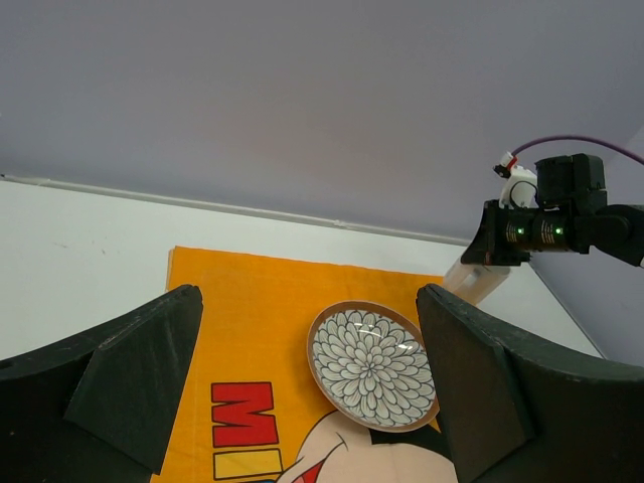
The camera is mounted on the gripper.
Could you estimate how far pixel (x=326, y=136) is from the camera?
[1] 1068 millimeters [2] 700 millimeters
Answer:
[2] 700 millimeters
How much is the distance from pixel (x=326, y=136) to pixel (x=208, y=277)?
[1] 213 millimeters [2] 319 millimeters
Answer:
[2] 319 millimeters
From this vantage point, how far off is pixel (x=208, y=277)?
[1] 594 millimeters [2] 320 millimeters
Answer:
[1] 594 millimeters
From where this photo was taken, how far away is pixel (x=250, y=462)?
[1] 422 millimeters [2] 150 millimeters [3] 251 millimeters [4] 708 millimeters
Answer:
[1] 422 millimeters
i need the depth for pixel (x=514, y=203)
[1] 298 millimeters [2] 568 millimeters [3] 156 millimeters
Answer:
[2] 568 millimeters
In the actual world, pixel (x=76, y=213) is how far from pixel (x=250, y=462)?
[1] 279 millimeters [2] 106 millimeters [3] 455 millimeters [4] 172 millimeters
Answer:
[3] 455 millimeters
